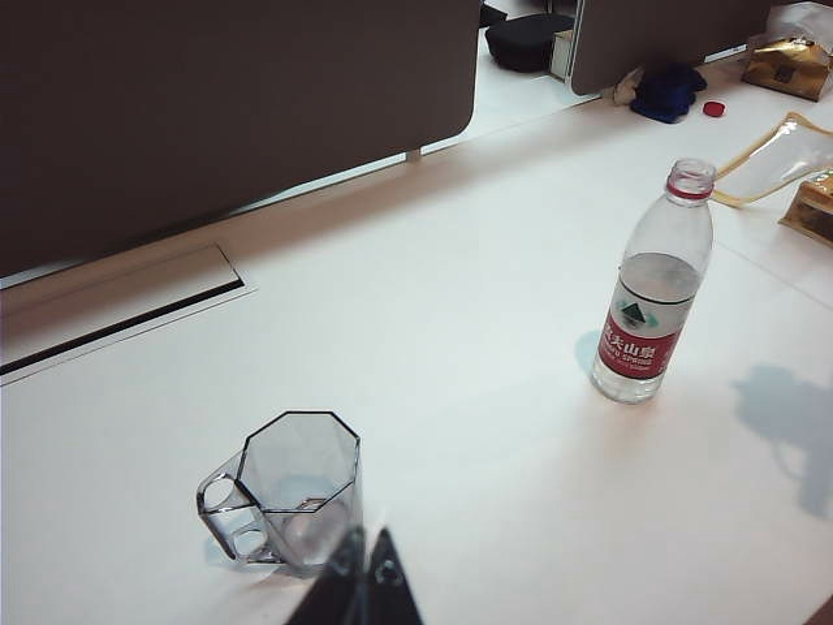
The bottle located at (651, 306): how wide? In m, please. 0.060 m
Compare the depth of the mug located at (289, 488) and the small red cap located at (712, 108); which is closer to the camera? the mug
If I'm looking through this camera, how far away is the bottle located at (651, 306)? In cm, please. 46.4 cm
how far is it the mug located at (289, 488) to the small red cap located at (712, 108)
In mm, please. 934 mm
